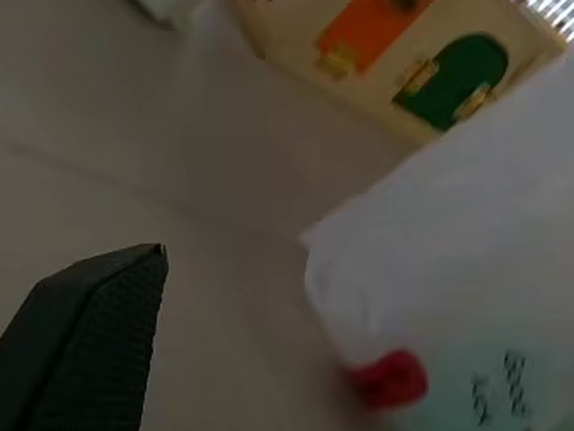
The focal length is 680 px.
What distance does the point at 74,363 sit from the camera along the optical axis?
0.069m

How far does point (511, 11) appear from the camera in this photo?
1.591 feet

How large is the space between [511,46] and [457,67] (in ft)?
0.156

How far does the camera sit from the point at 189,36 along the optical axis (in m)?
0.372

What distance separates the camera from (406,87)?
50.5cm

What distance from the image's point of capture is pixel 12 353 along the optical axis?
0.068 meters

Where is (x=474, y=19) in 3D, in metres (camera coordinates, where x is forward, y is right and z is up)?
(0.480, 0.134, 0.141)

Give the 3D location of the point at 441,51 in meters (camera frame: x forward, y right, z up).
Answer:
(0.492, 0.114, 0.120)

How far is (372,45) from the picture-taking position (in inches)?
18.25

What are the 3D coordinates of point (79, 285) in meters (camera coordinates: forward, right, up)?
(0.076, -0.023, -0.008)

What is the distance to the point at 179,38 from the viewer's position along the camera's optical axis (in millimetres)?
361

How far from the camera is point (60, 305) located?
74 mm

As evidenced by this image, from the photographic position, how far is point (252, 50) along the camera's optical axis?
1.411 ft
